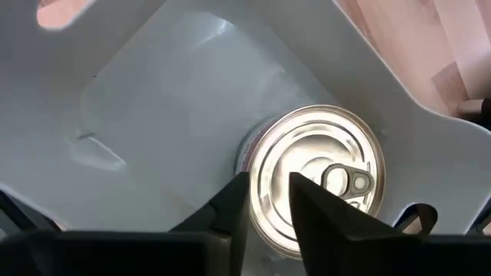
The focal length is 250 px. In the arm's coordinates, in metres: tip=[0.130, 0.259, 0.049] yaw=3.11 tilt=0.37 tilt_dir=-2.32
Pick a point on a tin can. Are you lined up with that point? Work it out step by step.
Tin can: at (308, 140)
Spot straight below the gripper: (268, 180)
Offset right in the picture ≈ 0.020 m
Offset up in the picture ≈ 0.017 m
Picture right, in the arm's axes = (cos(yaw), sin(yaw)) = (cos(3.11), sin(3.11)) = (-1.000, 0.032)
Picture up, in the arm's axes = (-sin(yaw), cos(yaw)) = (-0.032, -1.000)
Move = offset right × picture right + offset up × picture up = 0.020 × (-1.000, 0.032) + 0.017 × (-0.032, -1.000) = (-0.021, -0.016) m
New position = tip + move = (0.130, 0.259) + (-0.021, -0.016) = (0.109, 0.243) m
Distance to move = √((-0.021)² + (-0.016)²) = 0.026 m
Lined up (within 0.02 m)? 0.026 ≥ 0.02, so no
